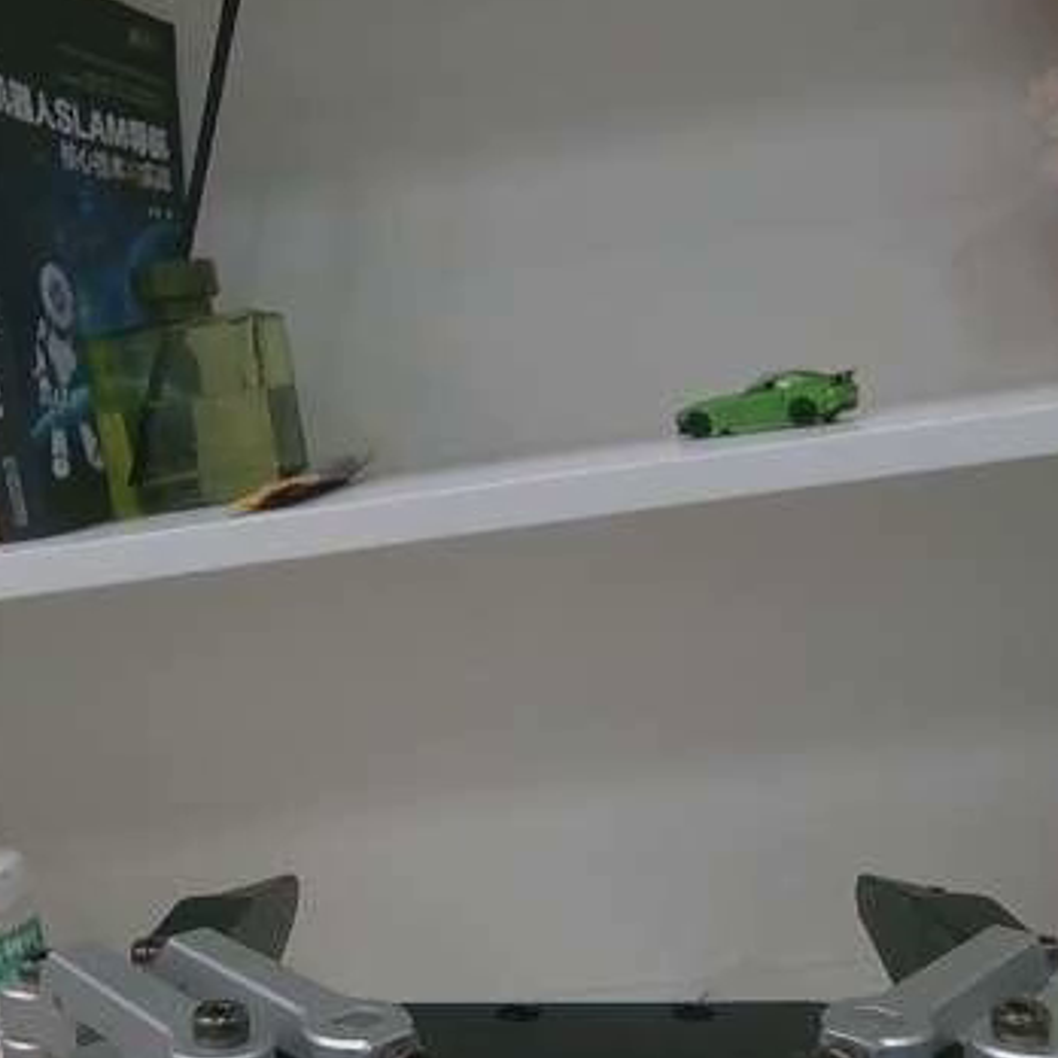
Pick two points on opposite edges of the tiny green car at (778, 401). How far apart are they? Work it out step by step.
Physical size ≈ 8.0 cm
Opposite edges: (677, 415), (857, 391)
Size in pixels = √((857 - 677)² + (415 - 391)²) = 182 px
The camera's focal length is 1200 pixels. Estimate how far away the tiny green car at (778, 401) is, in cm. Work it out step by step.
Depth = focal length · physical size / size in pixels = 1200 · 8.0 / 182 = 52.7 cm
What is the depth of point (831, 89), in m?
0.649
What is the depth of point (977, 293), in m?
0.667
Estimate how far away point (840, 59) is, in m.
0.646
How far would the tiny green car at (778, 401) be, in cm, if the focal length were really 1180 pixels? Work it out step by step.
Depth = focal length · physical size / size in pixels = 1180 · 8.0 / 182 = 51.9 cm
